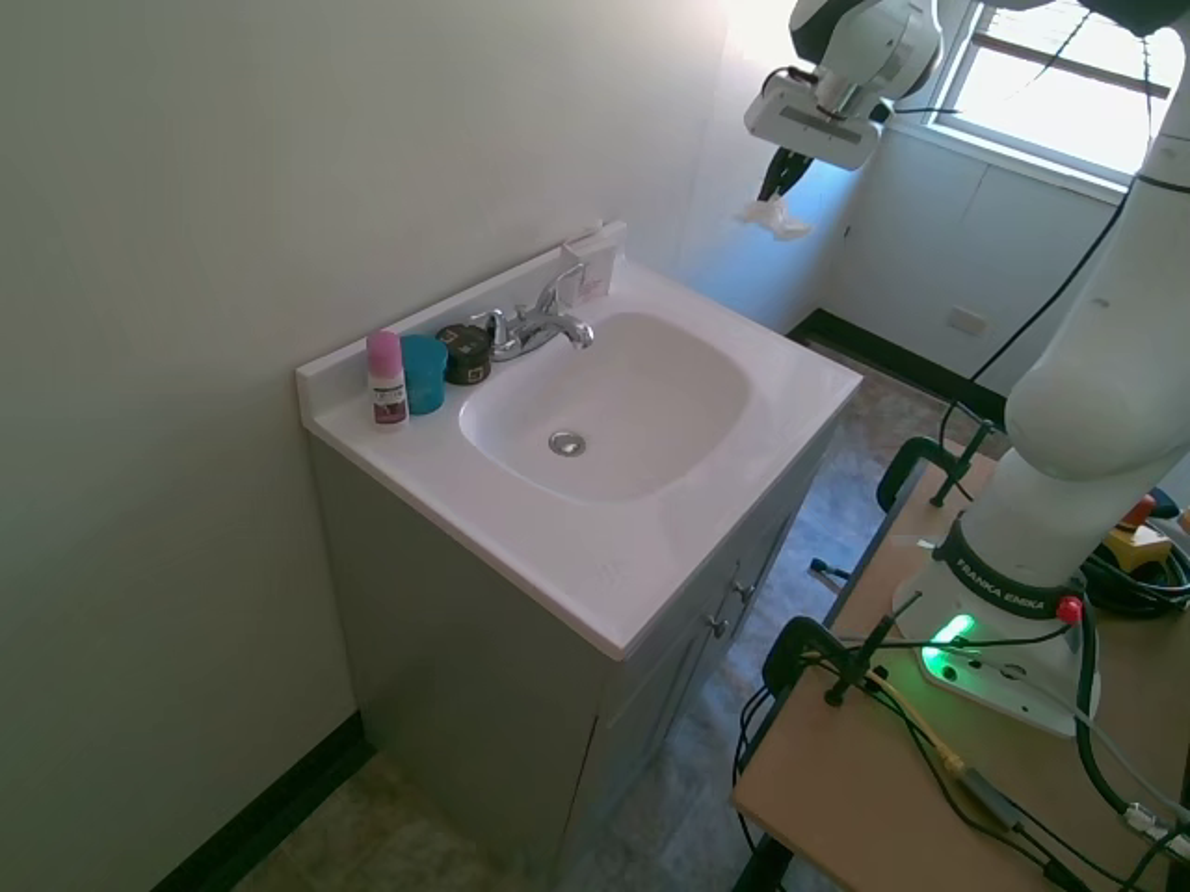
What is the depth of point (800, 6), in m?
0.837
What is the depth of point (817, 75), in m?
0.965
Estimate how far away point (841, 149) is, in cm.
104.5
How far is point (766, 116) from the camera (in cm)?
98.6
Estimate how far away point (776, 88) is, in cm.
96.3
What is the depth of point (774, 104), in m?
0.975
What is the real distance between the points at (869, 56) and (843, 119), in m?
0.165
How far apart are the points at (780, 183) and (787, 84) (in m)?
0.148
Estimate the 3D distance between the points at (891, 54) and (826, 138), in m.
0.194
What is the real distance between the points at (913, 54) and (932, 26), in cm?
3.7
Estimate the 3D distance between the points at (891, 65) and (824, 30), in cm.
9.2
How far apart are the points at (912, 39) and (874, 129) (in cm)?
19.5
